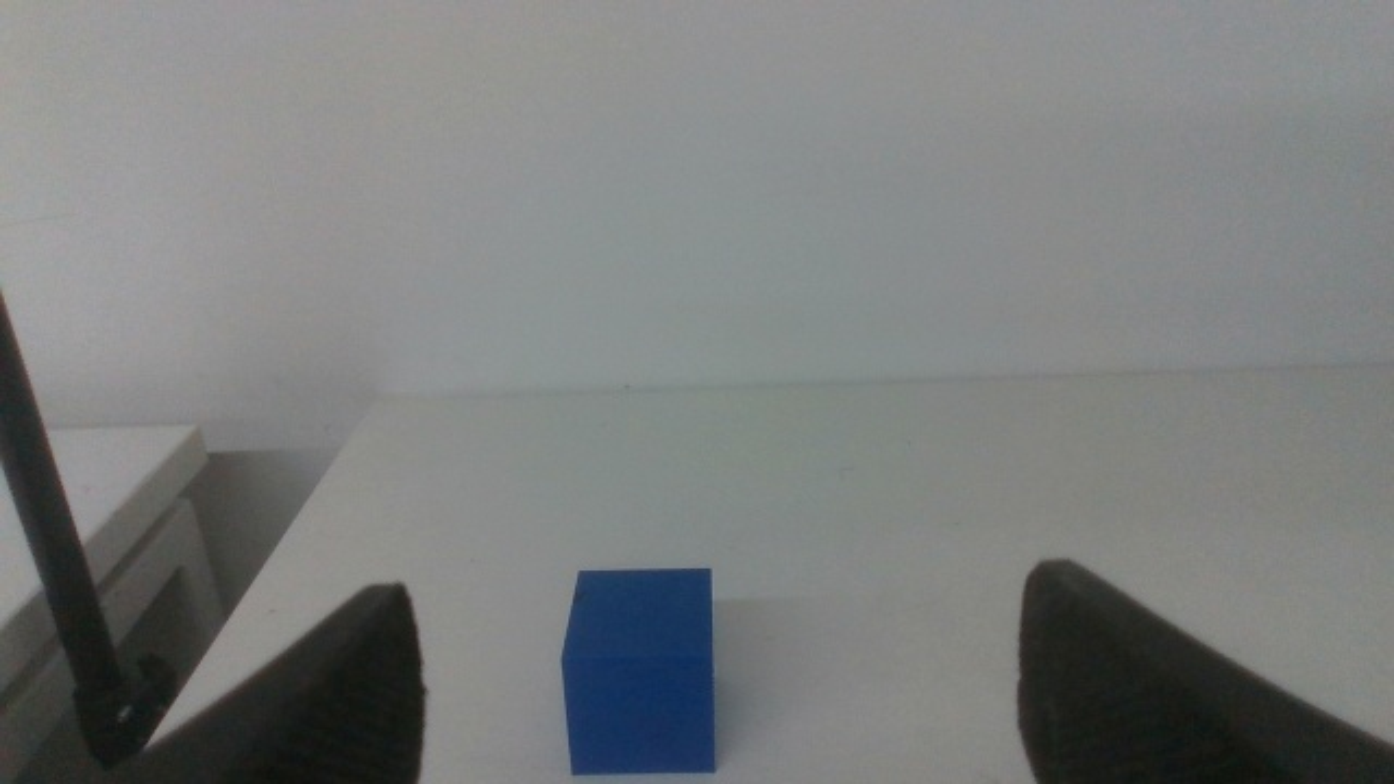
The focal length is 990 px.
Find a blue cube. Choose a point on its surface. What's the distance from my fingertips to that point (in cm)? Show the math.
Where the fingertips would meet: pixel (728, 648), depth ≈ 11.9 cm
Blue cube: pixel (643, 669), depth ≈ 32.0 cm
Ahead = object depth - fingertip depth = 32.0 - 11.9 = 20.1 cm
Right of the fingertips ≈ -2.1 cm
Down from the fingertips ≈ 5.9 cm
Total distance = √(ahead² + right² + down²) = √(20.1² + (-2.1)² + 5.9²) = 21.1 cm
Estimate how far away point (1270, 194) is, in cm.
60.9
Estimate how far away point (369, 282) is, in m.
0.61
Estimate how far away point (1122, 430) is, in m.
0.58
